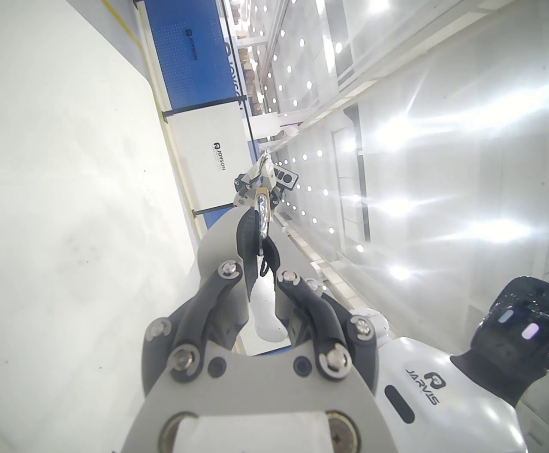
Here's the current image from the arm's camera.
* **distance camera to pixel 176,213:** 25.9 inches
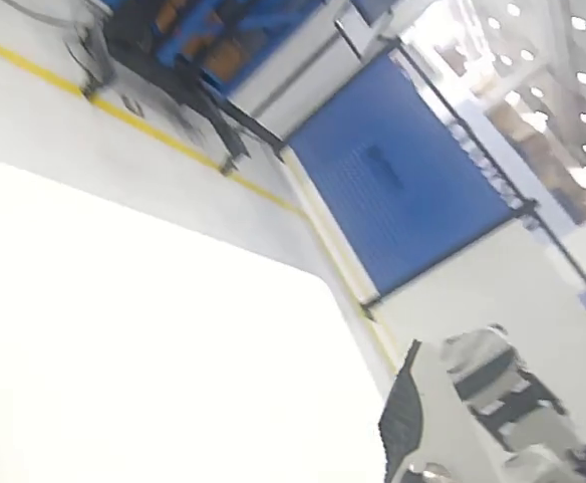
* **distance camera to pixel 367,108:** 137.4 inches
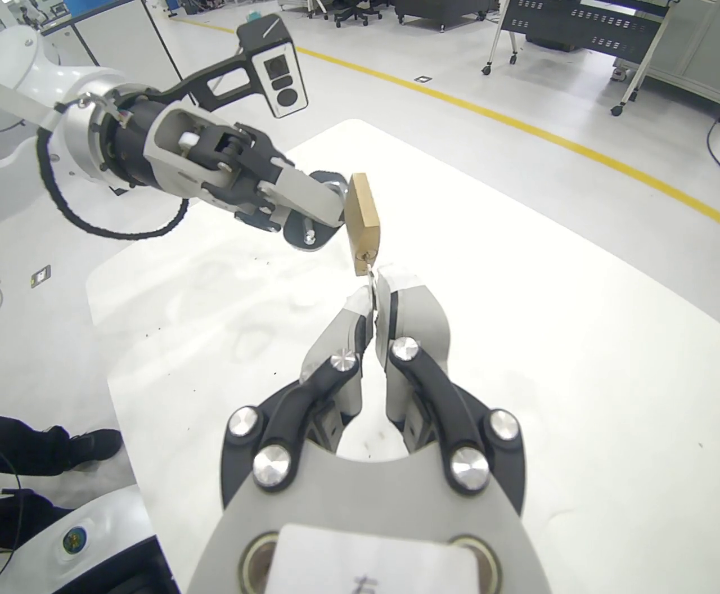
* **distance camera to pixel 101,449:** 34.4 inches
